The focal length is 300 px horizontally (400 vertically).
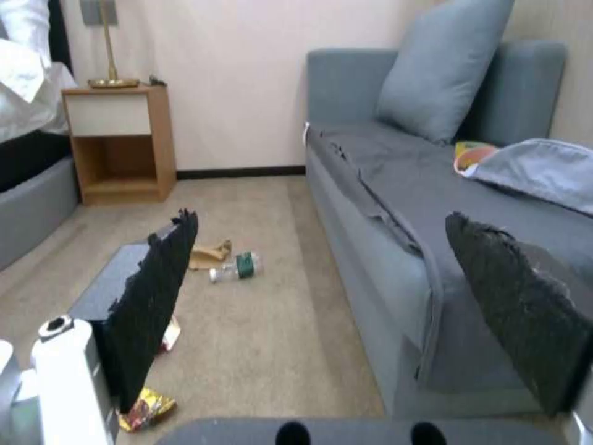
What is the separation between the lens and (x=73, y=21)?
1630mm

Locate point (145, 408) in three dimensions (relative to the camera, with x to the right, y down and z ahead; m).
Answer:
(-0.329, 0.300, 0.649)

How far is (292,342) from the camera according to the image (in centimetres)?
82.9

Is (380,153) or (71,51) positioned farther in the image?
(71,51)

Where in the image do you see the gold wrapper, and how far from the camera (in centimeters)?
[147,408], 64.8 centimeters

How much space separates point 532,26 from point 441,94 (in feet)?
1.337

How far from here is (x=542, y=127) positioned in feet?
3.551

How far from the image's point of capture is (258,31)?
1748 millimetres

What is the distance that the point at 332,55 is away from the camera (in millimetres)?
1691

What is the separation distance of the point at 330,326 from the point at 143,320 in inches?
32.97

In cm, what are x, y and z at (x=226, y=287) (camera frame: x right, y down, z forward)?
(-23.9, 16.1, 101.5)

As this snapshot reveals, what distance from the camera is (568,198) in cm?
64.4

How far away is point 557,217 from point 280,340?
67.2 centimetres

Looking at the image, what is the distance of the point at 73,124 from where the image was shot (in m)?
1.449

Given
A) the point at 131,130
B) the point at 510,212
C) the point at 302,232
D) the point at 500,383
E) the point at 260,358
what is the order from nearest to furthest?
the point at 500,383, the point at 510,212, the point at 260,358, the point at 302,232, the point at 131,130

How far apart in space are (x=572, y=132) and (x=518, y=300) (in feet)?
4.280

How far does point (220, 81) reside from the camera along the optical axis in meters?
1.799

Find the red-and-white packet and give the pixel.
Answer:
(171, 335)
